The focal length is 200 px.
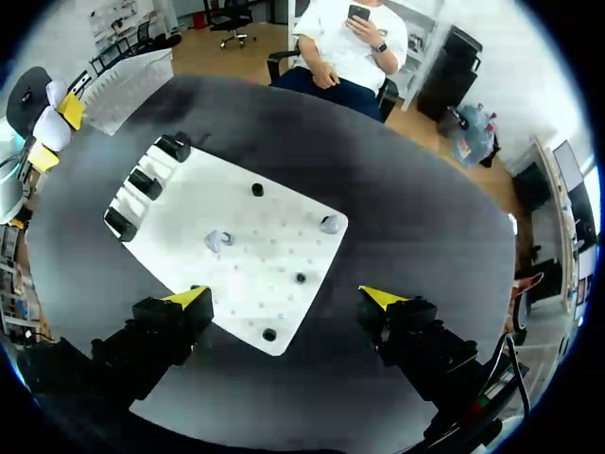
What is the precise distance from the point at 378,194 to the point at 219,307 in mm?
215

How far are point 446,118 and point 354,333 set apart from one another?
191.7 cm

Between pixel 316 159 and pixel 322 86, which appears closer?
pixel 316 159

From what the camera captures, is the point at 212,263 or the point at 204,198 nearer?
the point at 212,263

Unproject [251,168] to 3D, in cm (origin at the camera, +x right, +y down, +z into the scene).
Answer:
(-4.7, -6.2, 23.1)

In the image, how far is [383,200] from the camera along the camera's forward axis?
221 millimetres

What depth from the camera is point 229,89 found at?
0.296 m

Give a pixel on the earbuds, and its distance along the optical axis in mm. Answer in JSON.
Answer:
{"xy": [218, 239], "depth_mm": 169}

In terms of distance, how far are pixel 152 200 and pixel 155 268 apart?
8.2 cm

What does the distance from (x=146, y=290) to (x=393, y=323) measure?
0.236 m

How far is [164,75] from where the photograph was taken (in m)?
0.303

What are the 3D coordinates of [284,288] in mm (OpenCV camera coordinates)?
(-7, 64, 180)

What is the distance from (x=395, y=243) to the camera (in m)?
0.203

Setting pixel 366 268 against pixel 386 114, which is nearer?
pixel 366 268

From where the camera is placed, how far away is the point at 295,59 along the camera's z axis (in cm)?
143.2

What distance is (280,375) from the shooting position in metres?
0.153

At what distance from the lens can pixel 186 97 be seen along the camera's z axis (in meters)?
0.292

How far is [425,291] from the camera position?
18.4cm
